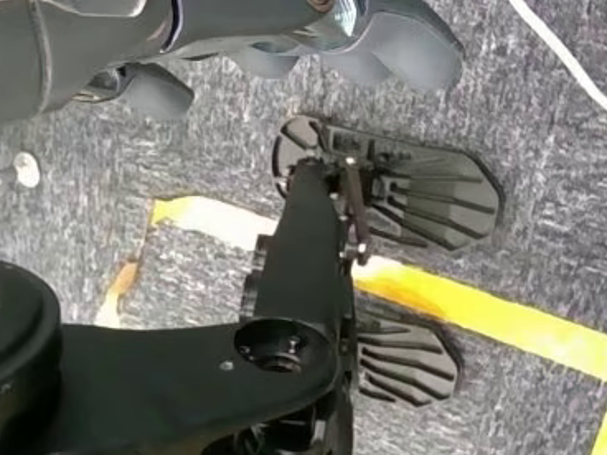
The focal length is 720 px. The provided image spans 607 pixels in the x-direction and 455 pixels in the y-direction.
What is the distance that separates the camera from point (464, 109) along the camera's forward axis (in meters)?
0.658

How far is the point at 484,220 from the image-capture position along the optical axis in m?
0.666

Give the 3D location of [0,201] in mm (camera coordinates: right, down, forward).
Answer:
(-451, -38, 1039)

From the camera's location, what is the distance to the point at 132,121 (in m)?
0.867

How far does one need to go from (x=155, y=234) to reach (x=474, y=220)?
1.368 feet

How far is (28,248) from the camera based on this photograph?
3.417 feet

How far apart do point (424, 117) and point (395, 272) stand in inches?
6.45

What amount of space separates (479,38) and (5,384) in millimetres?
519

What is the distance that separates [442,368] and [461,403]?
4.9cm

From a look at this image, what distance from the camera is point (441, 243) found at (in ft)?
2.262

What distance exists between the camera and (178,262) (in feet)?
2.943

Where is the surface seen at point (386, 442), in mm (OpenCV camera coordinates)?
(94, 247, 815)

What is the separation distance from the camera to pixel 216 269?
2.845 feet

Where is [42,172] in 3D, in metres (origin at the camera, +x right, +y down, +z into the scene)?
(-0.365, -0.076, 0.980)

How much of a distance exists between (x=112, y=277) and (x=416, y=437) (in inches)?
17.96

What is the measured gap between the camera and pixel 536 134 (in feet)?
2.076

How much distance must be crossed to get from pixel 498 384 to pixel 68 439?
545 mm

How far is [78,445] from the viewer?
25.9cm
